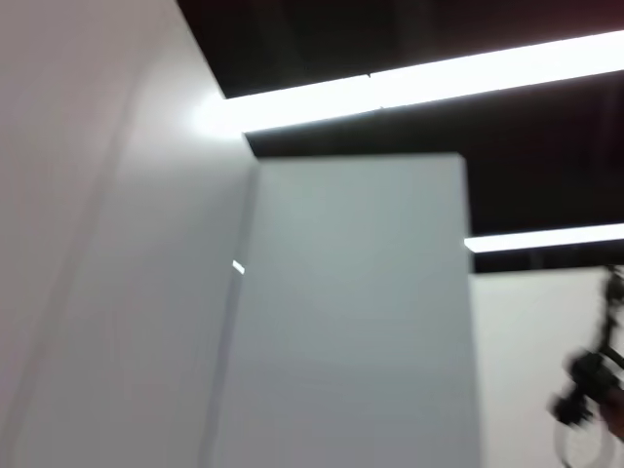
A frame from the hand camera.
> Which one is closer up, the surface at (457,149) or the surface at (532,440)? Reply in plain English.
The nearer one is the surface at (532,440).
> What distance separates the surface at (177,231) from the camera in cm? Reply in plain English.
91 cm.
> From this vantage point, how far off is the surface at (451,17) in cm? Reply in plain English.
Close to 258 cm.
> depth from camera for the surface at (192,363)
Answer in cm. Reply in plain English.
The depth is 94 cm.
